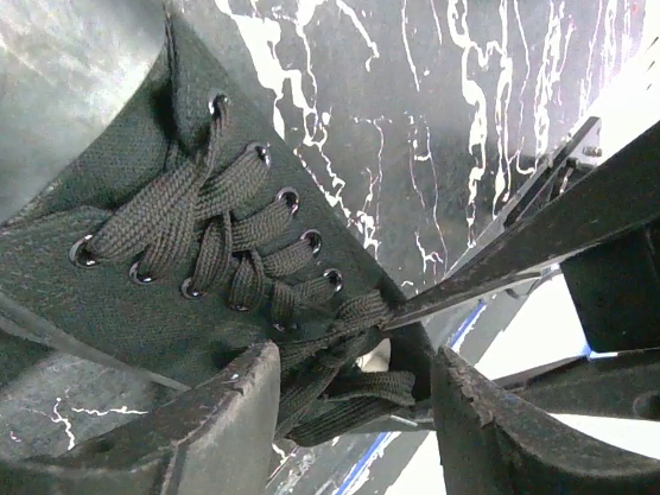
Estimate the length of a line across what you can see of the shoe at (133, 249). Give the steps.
True span ≈ 8.3 cm
Edge pixels: (27, 336), (275, 133)
Apparent span = √((275 - 27)² + (336 - 133)²) = 320 px
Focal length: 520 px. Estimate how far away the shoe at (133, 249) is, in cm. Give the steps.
Distance from the camera = focal length × true span / apparent span = 520 × 8.3 / 320 = 13.5 cm
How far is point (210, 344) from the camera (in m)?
0.16
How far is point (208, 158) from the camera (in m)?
0.12
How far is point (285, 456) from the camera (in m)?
0.27
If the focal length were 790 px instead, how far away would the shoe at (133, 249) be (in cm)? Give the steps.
Distance from the camera = focal length × true span / apparent span = 790 × 8.3 / 320 = 20.5 cm
